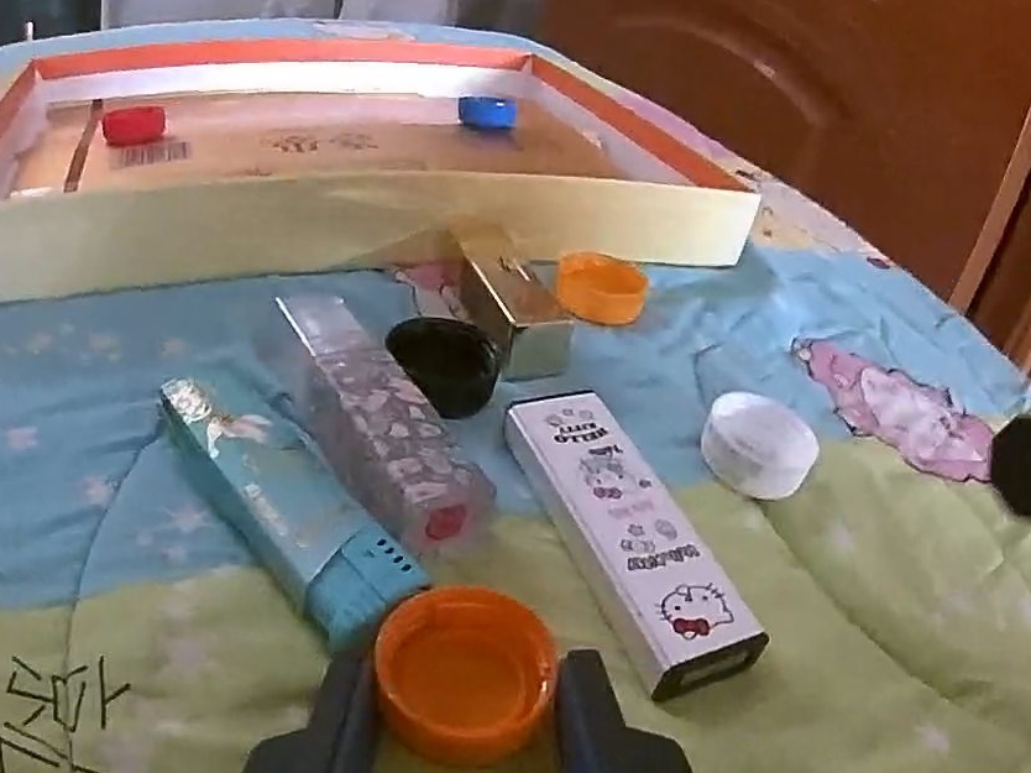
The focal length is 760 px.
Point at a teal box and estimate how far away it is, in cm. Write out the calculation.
Position in the image: (287, 511)
Edge pixels: (237, 535), (325, 463)
Apparent size = sqrt((325 - 237)**2 + (535 - 463)**2) = 114 px
Physical size ~ 2.3 cm
Depth = focal length * physical size / apparent size = 760 * 2.3 / 114 = 15.3 cm
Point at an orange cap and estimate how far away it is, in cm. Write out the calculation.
Position in the image: (466, 684)
Edge pixels: (466, 585), (466, 767)
Apparent size = 767 - 585 = 182 px
Physical size ~ 3.1 cm
Depth = focal length * physical size / apparent size = 760 * 3.1 / 182 = 12.9 cm
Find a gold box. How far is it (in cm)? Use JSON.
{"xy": [516, 313], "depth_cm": 19.9}
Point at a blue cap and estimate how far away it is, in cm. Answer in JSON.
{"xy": [487, 111], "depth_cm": 34.3}
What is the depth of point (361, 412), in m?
0.156
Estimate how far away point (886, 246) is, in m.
0.617
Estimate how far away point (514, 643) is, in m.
0.125
